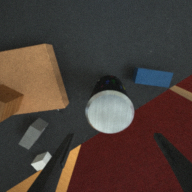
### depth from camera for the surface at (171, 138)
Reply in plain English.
The surface at (171, 138) has a depth from the camera of 43.4 cm.

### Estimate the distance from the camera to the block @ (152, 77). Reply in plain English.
The camera is separated from the block @ (152, 77) by 20.9 cm.

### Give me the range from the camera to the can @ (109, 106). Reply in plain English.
Looking through the camera, the can @ (109, 106) is about 13.8 cm away.

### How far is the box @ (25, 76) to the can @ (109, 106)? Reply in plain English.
Measured point to point, the box @ (25, 76) and the can @ (109, 106) are 19.6 cm apart.

